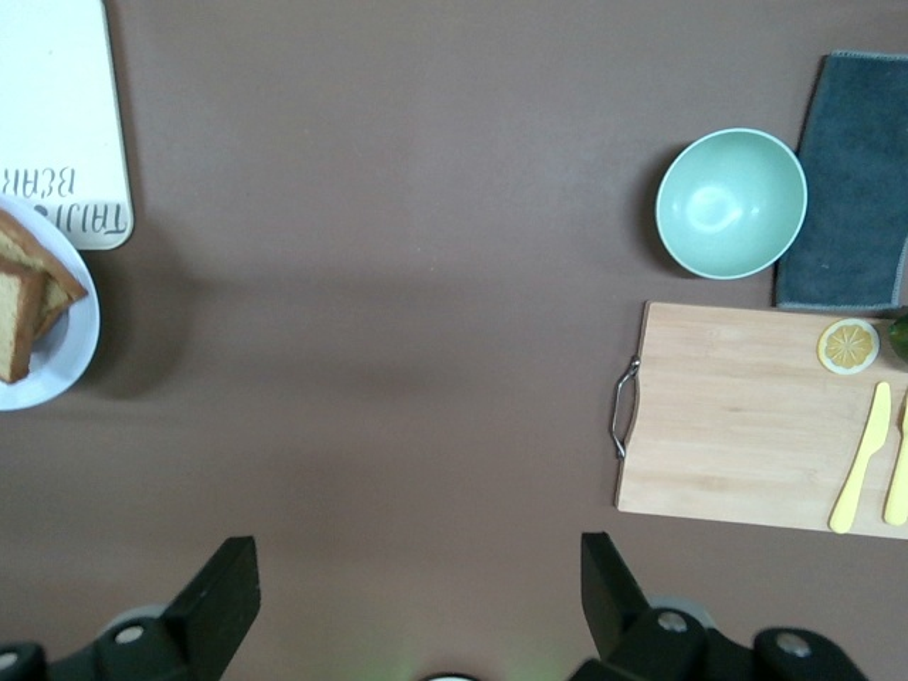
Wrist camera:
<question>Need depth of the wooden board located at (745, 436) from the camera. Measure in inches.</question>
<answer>That's 23.0 inches.</answer>
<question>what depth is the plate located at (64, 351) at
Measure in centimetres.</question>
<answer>Close to 56.4 centimetres.</answer>
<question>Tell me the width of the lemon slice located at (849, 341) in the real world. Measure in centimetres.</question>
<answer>About 6.0 centimetres.</answer>
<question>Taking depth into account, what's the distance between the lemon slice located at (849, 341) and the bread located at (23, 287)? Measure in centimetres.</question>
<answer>Close to 80.1 centimetres.</answer>
